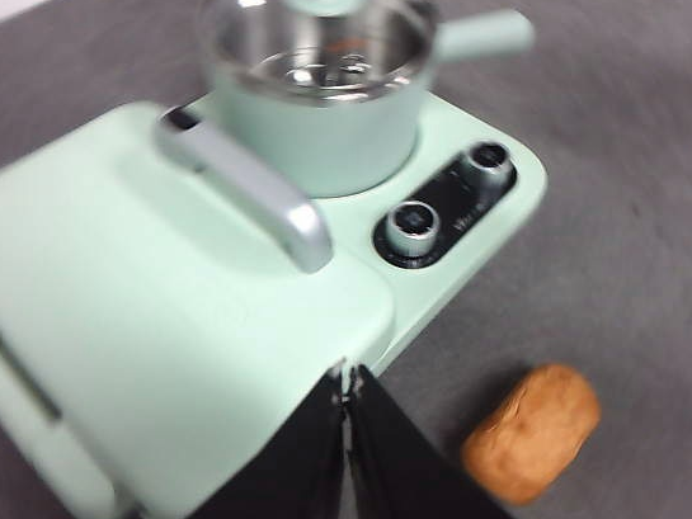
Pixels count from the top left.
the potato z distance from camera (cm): 32.8
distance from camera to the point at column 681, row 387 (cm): 38.8
